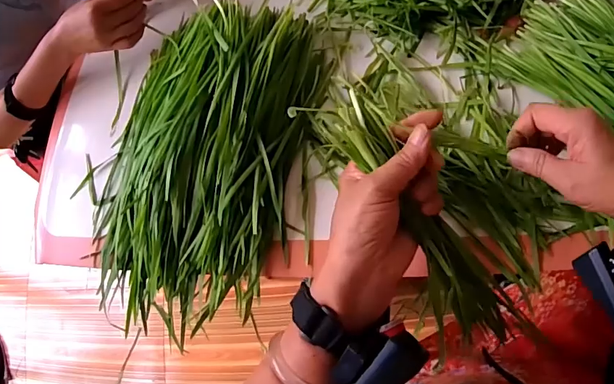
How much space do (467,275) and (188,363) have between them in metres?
0.988

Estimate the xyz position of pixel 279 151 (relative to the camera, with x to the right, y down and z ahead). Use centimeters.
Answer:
(-2.6, -3.8, 42.0)

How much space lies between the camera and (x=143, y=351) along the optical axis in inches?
45.29

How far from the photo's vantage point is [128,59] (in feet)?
1.782

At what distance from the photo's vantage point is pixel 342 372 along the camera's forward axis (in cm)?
28.7

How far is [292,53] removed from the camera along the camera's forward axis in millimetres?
450

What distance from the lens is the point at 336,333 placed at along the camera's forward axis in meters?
0.294

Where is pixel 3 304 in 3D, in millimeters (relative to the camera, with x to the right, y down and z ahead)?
(-1162, 420, 1354)

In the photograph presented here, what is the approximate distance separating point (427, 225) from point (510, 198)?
0.322 feet

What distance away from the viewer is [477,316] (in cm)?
35.9

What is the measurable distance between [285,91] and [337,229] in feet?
0.607

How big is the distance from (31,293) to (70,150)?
1148 millimetres

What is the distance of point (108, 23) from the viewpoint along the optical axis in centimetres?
46.3

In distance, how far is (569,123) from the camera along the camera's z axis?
27.4 centimetres

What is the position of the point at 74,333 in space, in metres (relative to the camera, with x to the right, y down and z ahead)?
(-0.758, 0.450, 1.237)

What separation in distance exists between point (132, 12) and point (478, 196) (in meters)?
0.444

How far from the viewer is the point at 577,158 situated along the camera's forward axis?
0.904 ft
